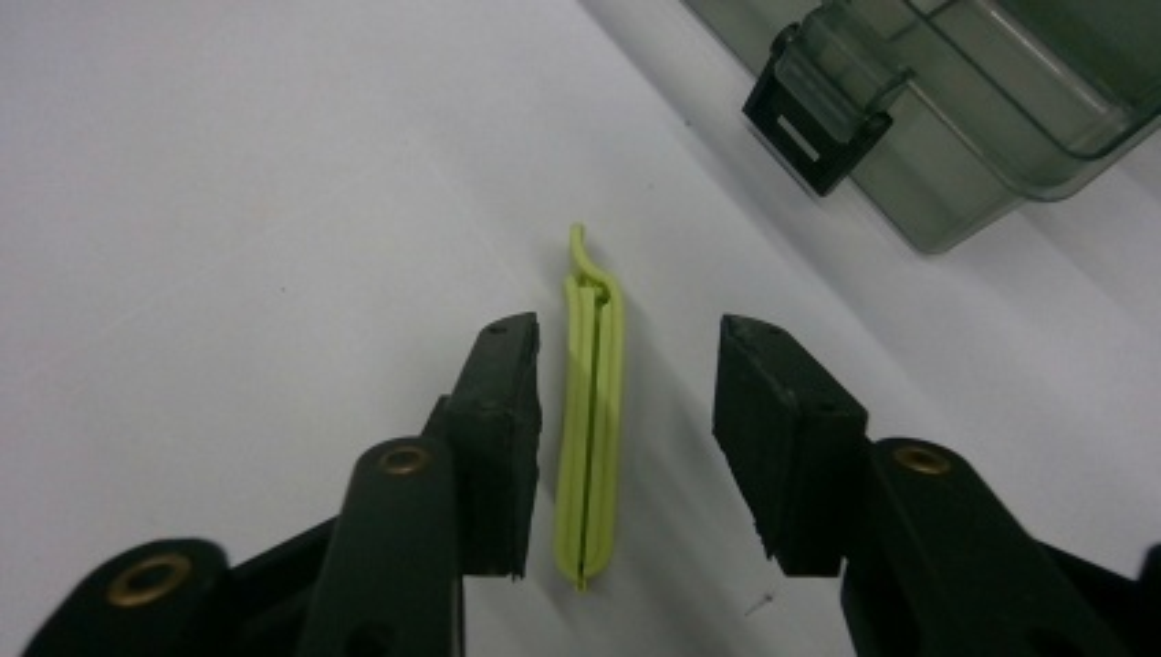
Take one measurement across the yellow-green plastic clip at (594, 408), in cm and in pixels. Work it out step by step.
Real size ≈ 1.0 cm
Endpoints: (565, 407), (619, 409)
Size in pixels = sqrt((619 - 565)^2 + (409 - 407)^2) = 54 px
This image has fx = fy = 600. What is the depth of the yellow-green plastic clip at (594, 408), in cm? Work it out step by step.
Distance from the camera = focal length * real size / size in pixels = 600 * 1.0 / 54 = 11.1 cm
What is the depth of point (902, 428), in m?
0.119
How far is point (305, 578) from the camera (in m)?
0.063
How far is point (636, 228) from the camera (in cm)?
13.0
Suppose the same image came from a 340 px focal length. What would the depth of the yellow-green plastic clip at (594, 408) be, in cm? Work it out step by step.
Distance from the camera = focal length * real size / size in pixels = 340 * 1.0 / 54 = 6.3 cm
